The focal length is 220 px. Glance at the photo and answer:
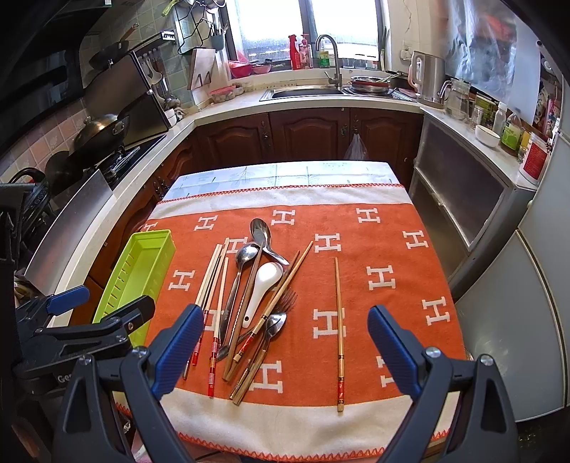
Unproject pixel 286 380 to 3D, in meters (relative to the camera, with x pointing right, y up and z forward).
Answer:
(0.002, -0.173, 0.241)

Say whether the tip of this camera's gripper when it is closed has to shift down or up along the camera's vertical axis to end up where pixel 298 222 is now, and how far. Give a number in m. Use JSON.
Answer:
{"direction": "up", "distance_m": 0.081}

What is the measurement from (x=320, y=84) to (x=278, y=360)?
58.25 inches

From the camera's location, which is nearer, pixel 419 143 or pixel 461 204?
pixel 461 204

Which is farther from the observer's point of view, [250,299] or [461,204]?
[461,204]

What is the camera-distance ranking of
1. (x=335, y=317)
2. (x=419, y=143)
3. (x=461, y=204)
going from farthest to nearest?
(x=419, y=143), (x=461, y=204), (x=335, y=317)

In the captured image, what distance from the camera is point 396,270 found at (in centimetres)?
32.8

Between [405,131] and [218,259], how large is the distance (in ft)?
3.348

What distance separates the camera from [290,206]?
463 millimetres

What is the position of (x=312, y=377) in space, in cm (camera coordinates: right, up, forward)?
(3.5, -16.9, 24.1)

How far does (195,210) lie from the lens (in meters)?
0.496

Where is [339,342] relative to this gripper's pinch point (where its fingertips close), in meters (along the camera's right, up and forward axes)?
(0.071, -0.094, 0.137)

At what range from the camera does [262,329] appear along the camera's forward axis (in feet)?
0.956

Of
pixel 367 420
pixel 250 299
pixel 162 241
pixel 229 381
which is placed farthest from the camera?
pixel 162 241

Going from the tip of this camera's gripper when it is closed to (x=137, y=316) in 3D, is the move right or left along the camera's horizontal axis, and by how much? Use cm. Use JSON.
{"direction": "left", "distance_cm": 10.0}

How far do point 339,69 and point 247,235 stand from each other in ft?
4.006

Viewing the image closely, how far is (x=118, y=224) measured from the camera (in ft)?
1.473

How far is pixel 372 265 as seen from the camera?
1.119 feet

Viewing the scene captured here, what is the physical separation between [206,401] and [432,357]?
284 mm

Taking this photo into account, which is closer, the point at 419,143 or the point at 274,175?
the point at 274,175

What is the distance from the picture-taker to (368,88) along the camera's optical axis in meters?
0.850

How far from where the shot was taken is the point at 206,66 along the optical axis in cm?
83.6

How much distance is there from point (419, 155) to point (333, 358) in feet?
3.414

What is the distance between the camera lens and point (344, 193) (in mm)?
472

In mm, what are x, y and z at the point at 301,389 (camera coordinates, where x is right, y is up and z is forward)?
(20, -182, 232)

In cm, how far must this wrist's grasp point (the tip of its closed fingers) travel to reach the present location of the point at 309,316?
18.5

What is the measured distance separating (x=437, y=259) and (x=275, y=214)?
0.335 m
